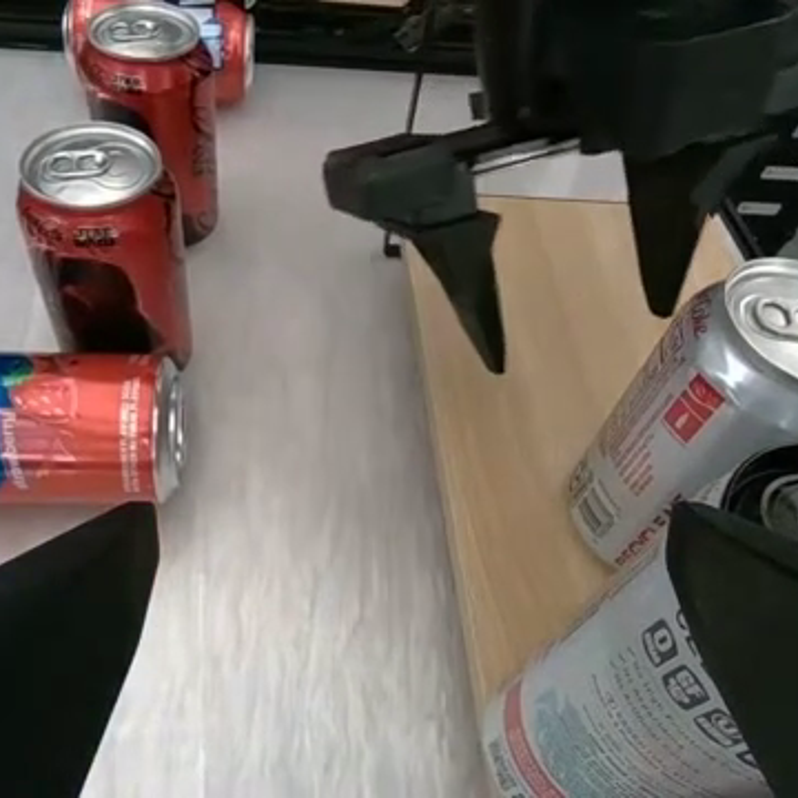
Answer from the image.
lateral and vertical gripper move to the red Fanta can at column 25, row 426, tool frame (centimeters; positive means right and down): (-13.5, 4.9)
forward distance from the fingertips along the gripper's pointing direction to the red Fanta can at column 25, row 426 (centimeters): 16.5
